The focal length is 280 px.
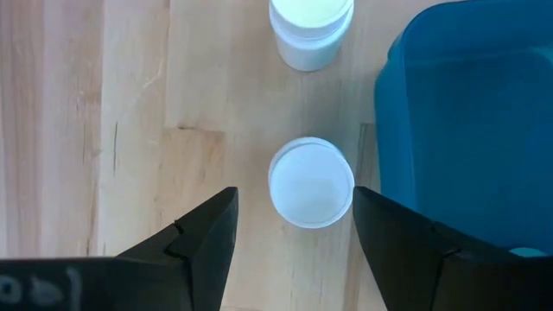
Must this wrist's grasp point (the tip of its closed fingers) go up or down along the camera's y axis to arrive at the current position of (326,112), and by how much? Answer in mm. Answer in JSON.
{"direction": "up", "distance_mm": 45}

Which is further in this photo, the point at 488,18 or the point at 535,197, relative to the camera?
the point at 535,197

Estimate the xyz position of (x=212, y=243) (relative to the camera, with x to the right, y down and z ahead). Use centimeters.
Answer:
(-1.7, 2.4, 7.5)

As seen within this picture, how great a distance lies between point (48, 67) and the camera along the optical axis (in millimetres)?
194

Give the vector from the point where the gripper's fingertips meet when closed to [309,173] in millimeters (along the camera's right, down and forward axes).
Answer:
(3, -11, 7)

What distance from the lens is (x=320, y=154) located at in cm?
11.5

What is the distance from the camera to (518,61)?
0.171m

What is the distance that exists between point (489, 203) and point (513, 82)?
0.077m

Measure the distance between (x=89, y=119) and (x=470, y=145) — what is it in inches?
10.01

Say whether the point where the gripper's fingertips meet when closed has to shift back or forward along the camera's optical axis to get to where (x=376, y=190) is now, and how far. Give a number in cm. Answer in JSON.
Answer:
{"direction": "forward", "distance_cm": 7.3}

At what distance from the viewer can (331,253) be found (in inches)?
7.38

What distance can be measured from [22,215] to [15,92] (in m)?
0.088

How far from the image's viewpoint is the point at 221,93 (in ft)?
0.610

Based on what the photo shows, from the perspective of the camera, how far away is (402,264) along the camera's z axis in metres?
0.073

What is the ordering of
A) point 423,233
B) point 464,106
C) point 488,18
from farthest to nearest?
point 464,106 → point 488,18 → point 423,233

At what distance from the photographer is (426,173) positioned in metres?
0.180

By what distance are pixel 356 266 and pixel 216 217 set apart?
14.1 centimetres

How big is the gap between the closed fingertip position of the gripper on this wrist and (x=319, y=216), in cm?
1.3

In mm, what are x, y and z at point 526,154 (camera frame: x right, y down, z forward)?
(157, 0, 174)

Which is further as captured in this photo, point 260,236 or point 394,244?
point 260,236

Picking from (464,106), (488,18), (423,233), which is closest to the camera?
(423,233)

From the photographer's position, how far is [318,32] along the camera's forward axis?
0.388ft

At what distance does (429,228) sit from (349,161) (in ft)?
0.371

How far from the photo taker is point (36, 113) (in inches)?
7.75

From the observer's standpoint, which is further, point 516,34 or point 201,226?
point 516,34

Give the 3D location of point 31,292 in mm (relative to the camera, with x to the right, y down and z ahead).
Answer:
(-32, 18, 36)

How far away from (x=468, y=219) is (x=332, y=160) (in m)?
0.126
